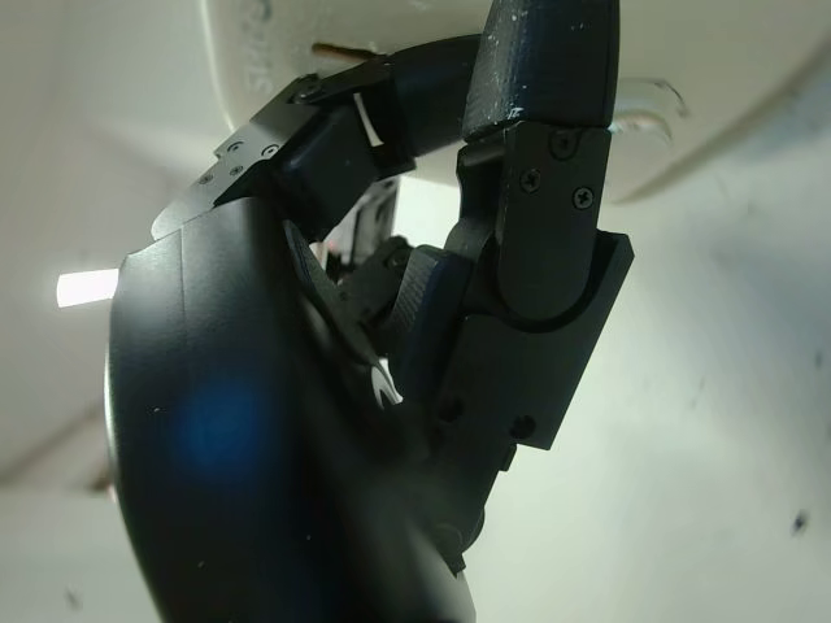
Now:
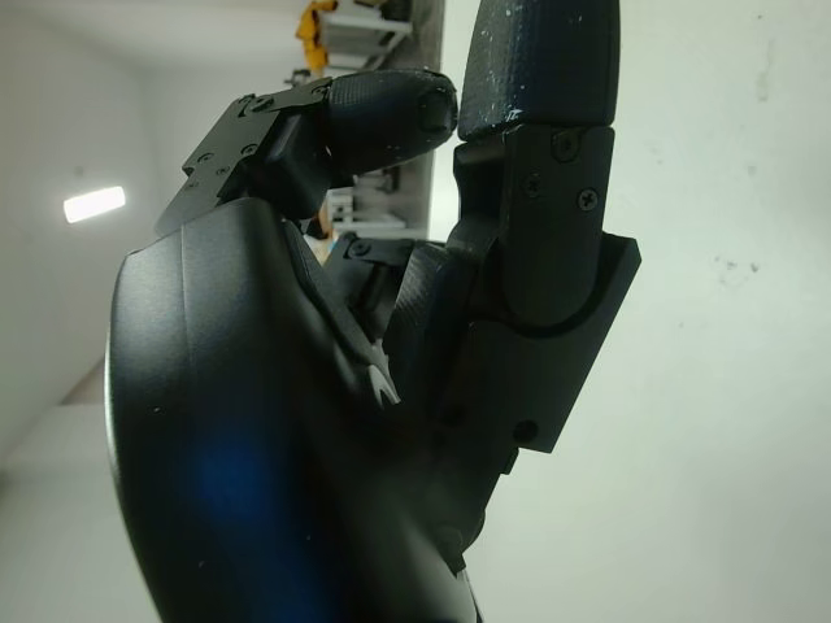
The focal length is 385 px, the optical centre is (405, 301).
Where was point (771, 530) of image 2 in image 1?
out of view
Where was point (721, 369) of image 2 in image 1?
[492, 561]
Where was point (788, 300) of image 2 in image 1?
[518, 502]
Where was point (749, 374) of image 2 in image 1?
[506, 570]
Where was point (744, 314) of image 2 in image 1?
[498, 509]
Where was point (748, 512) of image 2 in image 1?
out of view
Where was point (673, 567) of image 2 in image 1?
out of view
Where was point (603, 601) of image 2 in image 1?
out of view
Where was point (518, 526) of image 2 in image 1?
out of view
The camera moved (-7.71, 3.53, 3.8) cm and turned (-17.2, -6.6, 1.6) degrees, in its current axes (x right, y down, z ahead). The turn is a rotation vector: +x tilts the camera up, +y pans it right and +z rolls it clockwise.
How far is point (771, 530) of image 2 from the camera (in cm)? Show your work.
In image 1: out of view, so can't triangulate
Depth by eye ≈ 15.7 cm
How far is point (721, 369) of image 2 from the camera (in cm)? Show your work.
In image 1: (492, 561)
Lens distortion: small
Corrected for the turn = (492, 561) rotated by (17.2, 6.6, -1.6) degrees = (530, 420)
Disparity in x = 530 - 721 = -191 px
Pixels from centre = 530 - 405 = 125 px
Depth = (focal length * move right - pixels from centre * move ahead) / disparity = (385 * (-7.71) - 125 * 3.8) / (-191) = (-2968.35 - 475) / (-191) = -3443.35 / (-191) = 18.0 cm
